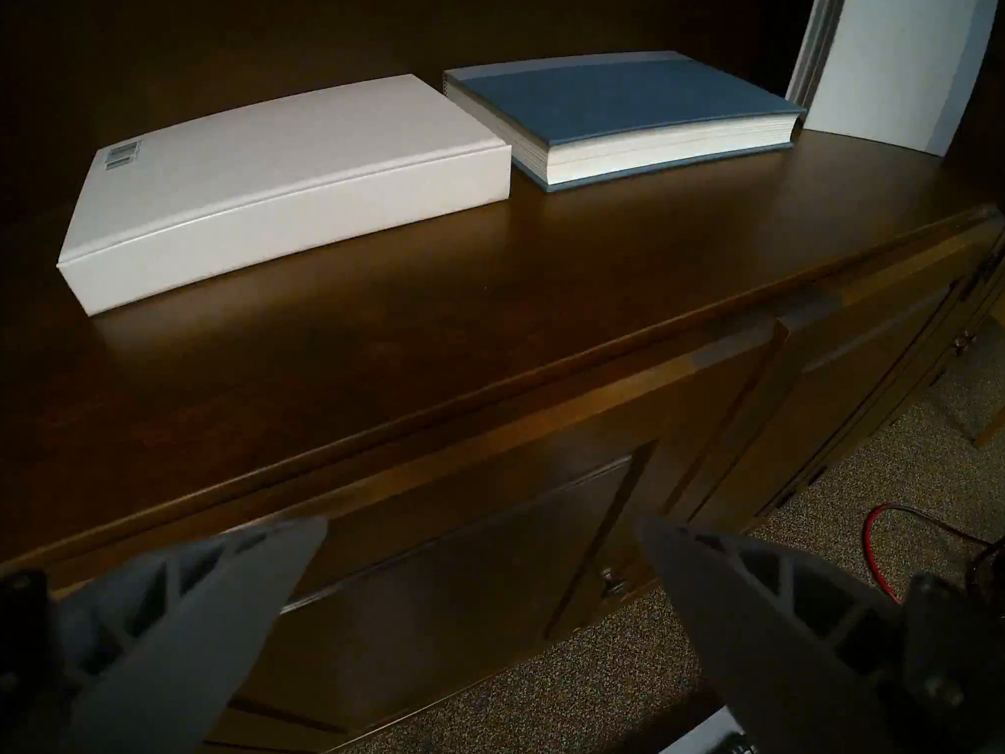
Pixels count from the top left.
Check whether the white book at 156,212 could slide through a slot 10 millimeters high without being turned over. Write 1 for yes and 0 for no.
0
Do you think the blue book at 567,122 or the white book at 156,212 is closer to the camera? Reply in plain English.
The white book, by the look of it.
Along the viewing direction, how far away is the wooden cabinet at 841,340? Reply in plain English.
About 295 millimeters from the camera.
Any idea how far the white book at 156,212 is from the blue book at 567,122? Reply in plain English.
Approximately 237 millimeters.
